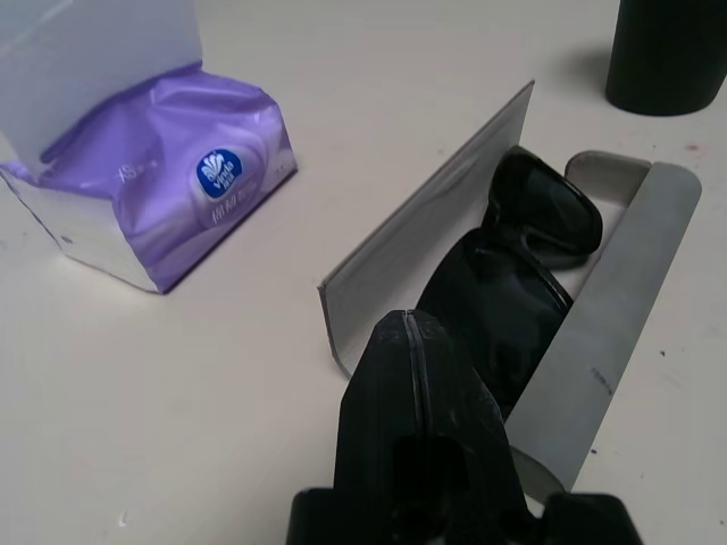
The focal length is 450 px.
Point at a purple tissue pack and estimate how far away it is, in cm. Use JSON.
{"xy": [175, 158], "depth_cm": 21.2}
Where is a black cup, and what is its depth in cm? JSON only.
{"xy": [667, 70], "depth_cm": 24.0}
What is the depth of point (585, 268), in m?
0.177
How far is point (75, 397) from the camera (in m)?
0.181
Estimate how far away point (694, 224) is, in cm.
19.3
